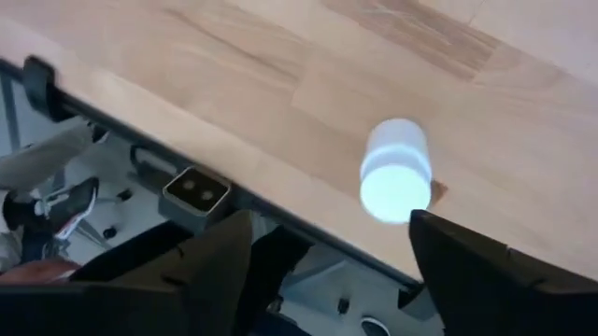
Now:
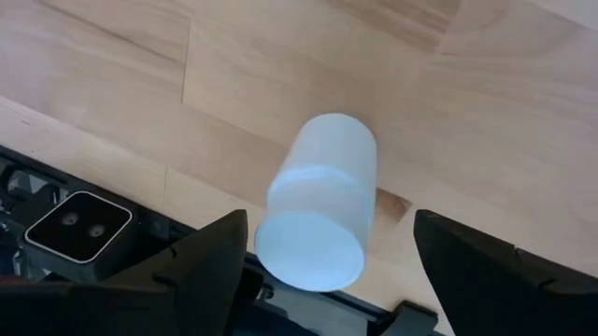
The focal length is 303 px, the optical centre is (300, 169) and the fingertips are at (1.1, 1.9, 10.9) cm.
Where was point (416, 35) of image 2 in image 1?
[460, 71]
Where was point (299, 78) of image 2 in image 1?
[379, 93]
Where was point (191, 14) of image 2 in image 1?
[312, 46]
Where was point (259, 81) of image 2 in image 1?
[350, 93]
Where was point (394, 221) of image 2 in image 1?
[435, 201]
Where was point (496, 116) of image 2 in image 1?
[513, 126]
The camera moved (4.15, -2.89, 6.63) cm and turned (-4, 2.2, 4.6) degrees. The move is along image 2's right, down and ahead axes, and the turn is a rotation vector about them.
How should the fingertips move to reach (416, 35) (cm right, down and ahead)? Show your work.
Same point in image 1: (460, 71)
Lens distortion: small, but there's too little parallax to triangulate reliably
Depth by eye: about 11.6 cm
Right of the camera = (x - centre x) * depth / focal length = (416 - 300) * 11.6 / 303 = 4.4 cm
Down from the camera = (y - centre y) * depth / focal length = (35 - 169) * 11.6 / 303 = -5.1 cm
Offset = (right, down, depth) - fingertips = (4.4, -5.1, 11.6) - (1.1, 1.9, 10.9) = (3.3, -7.0, 0.7) cm
Between the fingers? no
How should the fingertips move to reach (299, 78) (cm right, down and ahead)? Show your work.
Same point in image 1: (379, 93)
Lens distortion: small
With the camera's turn undone = (379, 93) rotated by (4, -2.2, -4.6) degrees = (361, 65)
Parallax in x = 361 - 299 = 62 px
Pixels from centre = 361 - 300 = 61 px
Depth = (focal length * move right - pixels from centre * move ahead) / parallax = (303 * 4.15 - 61 * 6.63) / 62 = (1257.45 - 404.43) / 62 = 853.02 / 62 = 13.8 cm
Right of the camera = (x - centre x) * depth / focal length = (299 - 300) * 13.8 / 303 = 0.0 cm
Down from the camera = (y - centre y) * depth / focal length = (78 - 169) * 13.8 / 303 = -4.1 cm
Offset = (right, down, depth) - fingertips = (0.0, -4.1, 13.8) - (1.1, 1.9, 10.9) = (-1.1, -6.0, 2.9) cm
Between the fingers? no
